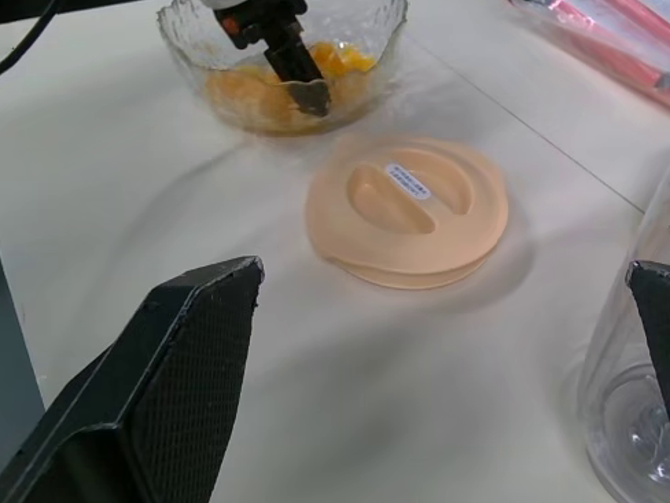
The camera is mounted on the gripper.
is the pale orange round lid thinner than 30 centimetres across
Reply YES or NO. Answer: YES.
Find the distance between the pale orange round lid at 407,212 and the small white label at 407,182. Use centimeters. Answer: 2.3
